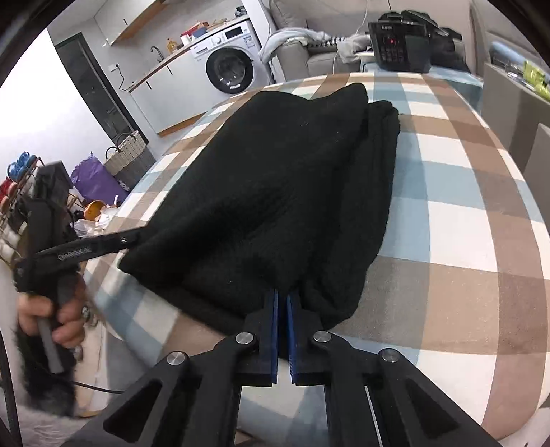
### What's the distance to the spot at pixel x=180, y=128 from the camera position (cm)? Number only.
252

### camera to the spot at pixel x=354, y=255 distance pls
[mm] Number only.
142

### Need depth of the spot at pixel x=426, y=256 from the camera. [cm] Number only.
13

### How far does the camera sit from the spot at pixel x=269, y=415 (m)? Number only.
0.10

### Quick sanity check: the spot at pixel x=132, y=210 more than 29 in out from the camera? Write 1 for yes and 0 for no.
0

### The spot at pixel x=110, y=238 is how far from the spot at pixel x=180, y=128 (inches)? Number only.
113

